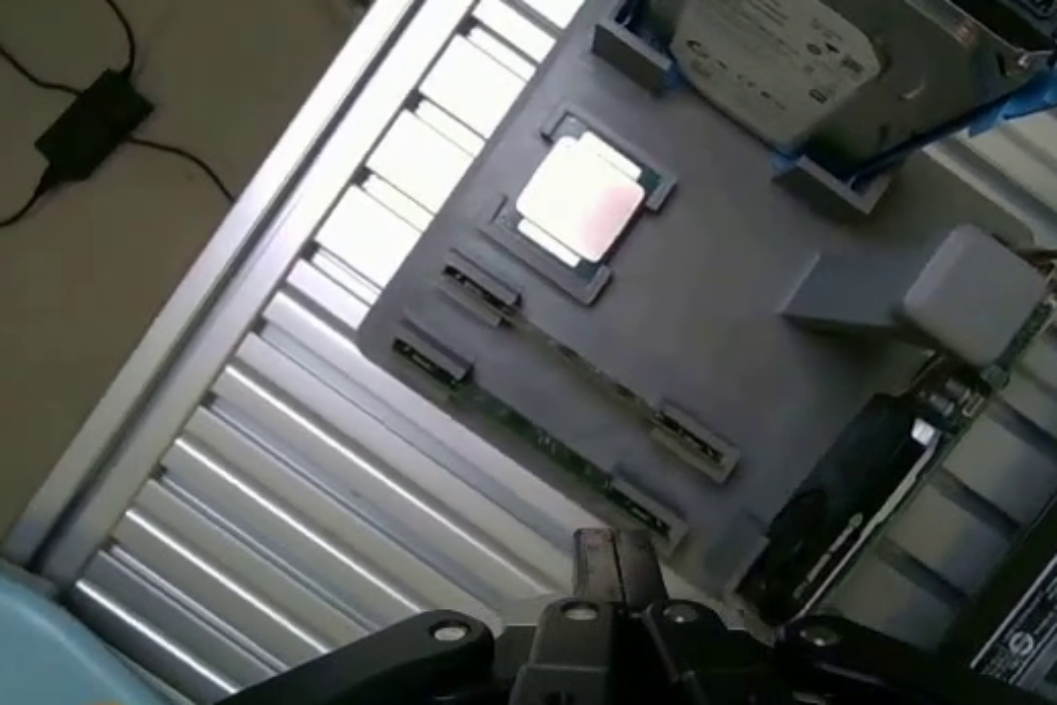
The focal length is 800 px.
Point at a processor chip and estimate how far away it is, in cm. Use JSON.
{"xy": [582, 196], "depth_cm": 32.5}
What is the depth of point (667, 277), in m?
0.340
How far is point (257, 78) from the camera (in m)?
1.198
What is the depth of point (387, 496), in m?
0.356
